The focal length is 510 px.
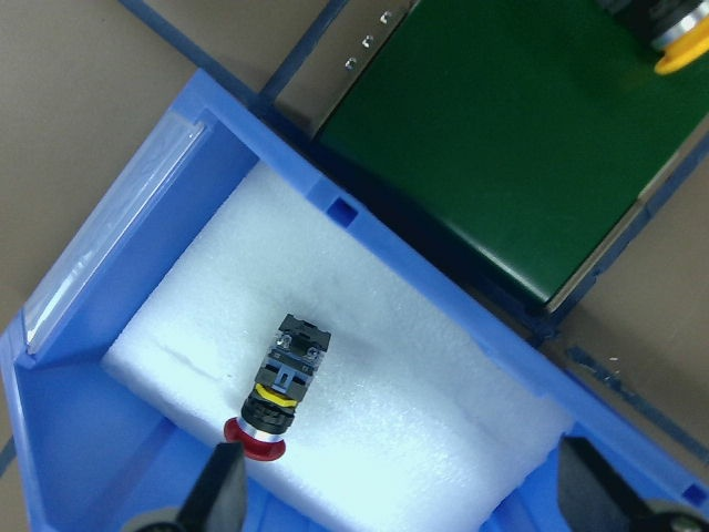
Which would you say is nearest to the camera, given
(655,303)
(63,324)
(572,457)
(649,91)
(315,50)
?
(572,457)

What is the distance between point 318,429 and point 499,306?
0.143 meters

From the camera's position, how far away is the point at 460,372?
317 millimetres

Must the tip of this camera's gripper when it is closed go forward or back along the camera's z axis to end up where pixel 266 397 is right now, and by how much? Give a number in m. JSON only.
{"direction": "forward", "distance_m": 0.118}

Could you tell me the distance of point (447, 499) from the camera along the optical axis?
0.328 m

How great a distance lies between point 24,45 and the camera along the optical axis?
0.317 m

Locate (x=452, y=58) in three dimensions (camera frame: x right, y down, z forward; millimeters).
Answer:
(46, -103, 251)

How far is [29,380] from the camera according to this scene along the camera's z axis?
27.5cm

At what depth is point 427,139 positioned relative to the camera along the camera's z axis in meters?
0.257

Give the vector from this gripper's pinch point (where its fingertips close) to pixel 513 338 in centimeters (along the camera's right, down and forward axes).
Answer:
(5.0, -2.9, 4.4)

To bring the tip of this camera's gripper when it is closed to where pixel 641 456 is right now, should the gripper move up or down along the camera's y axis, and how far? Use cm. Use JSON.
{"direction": "down", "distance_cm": 2.1}

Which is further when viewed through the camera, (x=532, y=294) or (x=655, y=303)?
(x=655, y=303)

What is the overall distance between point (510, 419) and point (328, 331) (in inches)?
4.98

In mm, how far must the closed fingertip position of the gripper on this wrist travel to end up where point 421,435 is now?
171

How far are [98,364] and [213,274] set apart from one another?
0.094 meters

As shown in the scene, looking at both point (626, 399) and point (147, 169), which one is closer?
point (147, 169)

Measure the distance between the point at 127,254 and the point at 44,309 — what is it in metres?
0.055

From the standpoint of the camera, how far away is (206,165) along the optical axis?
0.275 m

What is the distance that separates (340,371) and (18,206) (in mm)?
234

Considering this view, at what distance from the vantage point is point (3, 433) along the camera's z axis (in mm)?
357

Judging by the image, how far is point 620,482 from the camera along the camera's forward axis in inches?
4.62

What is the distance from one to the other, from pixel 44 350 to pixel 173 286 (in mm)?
75

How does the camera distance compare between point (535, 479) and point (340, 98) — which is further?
point (535, 479)

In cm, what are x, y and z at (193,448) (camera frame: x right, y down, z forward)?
(-10.3, 11.3, 32.1)

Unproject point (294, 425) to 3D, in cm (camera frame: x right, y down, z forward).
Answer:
(-4.0, 9.9, 32.3)

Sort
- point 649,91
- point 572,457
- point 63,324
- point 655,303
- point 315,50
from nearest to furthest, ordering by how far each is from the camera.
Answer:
point 572,457
point 649,91
point 63,324
point 315,50
point 655,303

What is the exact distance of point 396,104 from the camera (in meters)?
0.254
